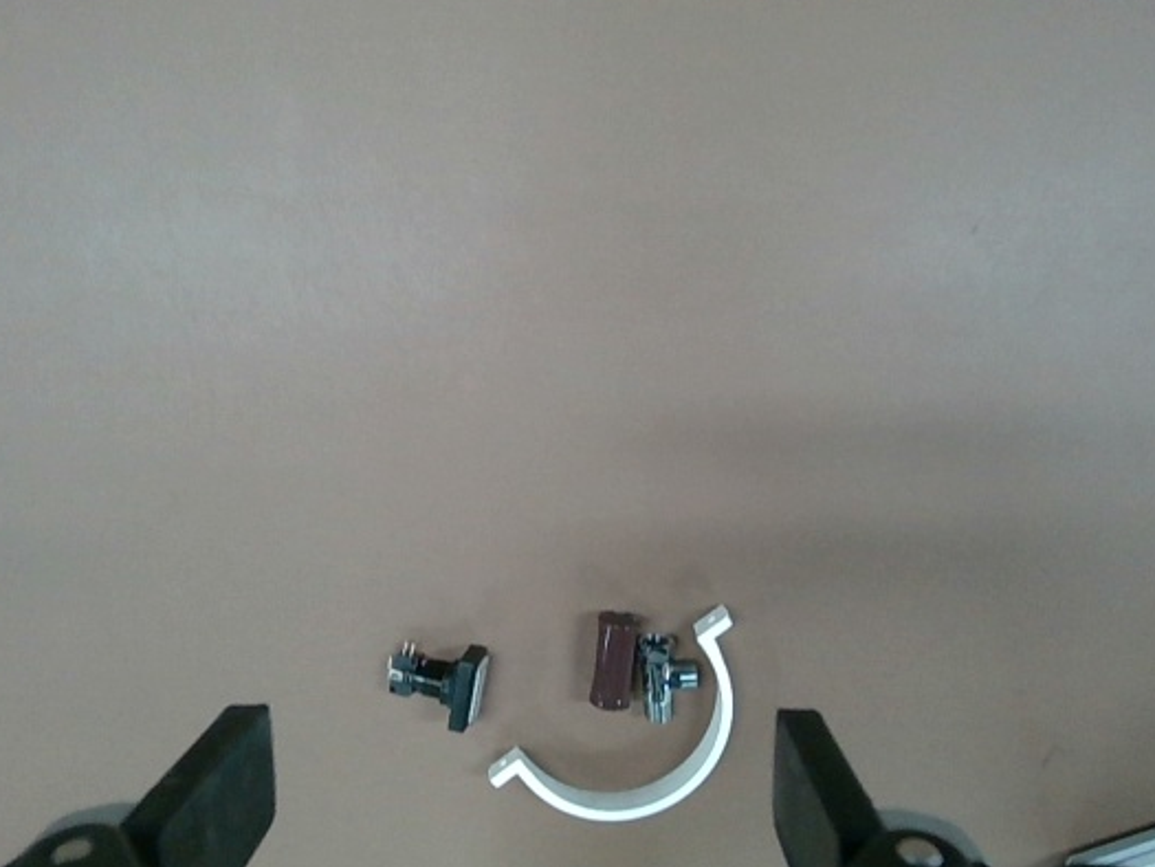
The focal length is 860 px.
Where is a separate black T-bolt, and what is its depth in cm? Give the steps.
Position in the image: (454, 683)
Opposite edges: (387, 686), (482, 689)
Span in the image = sqrt((482 - 387)**2 + (689 - 686)**2) = 95 px
Actual span ~ 6.5 cm
Distance = focal length * actual span / span in the image = 860 * 6.5 / 95 = 58.8 cm
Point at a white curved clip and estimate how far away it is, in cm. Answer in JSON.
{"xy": [630, 804], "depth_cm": 59.2}
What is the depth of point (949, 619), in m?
0.60
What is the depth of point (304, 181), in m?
0.54
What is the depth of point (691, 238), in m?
0.56
